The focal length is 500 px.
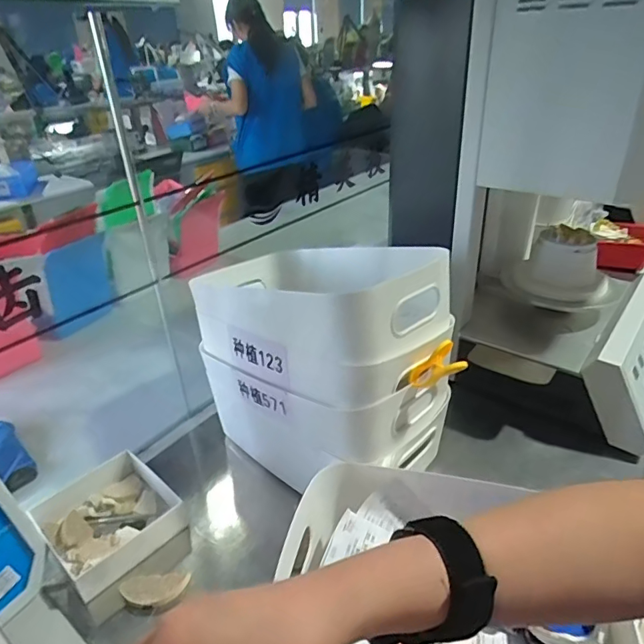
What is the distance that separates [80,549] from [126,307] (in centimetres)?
54.9

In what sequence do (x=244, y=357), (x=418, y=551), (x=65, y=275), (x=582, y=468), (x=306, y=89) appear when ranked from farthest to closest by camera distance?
1. (x=306, y=89)
2. (x=65, y=275)
3. (x=582, y=468)
4. (x=244, y=357)
5. (x=418, y=551)

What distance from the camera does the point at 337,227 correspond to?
4.499 ft

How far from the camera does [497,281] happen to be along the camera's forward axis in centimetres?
82.9

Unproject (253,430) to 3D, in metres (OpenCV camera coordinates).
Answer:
(-0.087, 0.137, 0.631)

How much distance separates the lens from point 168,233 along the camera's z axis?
43.65 inches

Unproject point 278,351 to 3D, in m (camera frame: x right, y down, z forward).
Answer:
(-0.047, 0.032, 0.536)

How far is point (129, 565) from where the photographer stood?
1.823 ft

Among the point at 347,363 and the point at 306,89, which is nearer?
the point at 347,363

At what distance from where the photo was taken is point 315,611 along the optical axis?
23.3 centimetres

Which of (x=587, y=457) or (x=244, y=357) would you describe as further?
(x=587, y=457)

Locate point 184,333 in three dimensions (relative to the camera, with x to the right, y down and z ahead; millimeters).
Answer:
(-262, 21, 947)

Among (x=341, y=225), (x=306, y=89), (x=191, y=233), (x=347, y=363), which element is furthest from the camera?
(x=306, y=89)

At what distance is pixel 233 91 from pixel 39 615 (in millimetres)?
2285

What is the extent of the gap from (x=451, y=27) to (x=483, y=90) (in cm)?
10.7

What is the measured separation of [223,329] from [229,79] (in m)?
2.09

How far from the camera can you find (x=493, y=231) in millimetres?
882

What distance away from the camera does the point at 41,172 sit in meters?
2.43

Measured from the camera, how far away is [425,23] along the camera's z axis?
0.64m

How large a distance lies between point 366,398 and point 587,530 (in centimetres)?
25.2

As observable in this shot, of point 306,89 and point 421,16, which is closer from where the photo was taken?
point 421,16

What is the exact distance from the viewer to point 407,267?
2.131 feet

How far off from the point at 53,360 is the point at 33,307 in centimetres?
45.4
